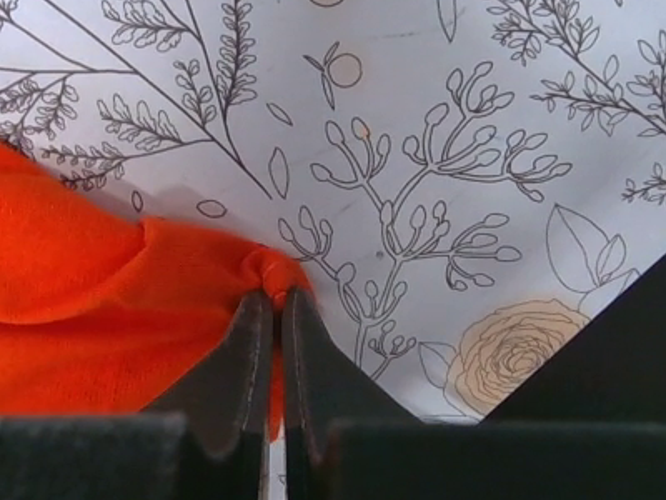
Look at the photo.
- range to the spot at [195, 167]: 13.8 centimeters.
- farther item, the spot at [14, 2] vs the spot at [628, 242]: The spot at [628, 242].
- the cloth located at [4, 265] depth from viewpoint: 13.5 centimeters.
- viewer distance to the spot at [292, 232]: 14.7 centimeters.
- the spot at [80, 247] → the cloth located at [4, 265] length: 1.7 centimeters.
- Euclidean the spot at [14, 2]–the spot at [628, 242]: 14.1 centimeters.
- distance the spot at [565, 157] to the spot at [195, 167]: 7.9 centimeters.
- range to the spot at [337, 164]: 14.0 centimeters.
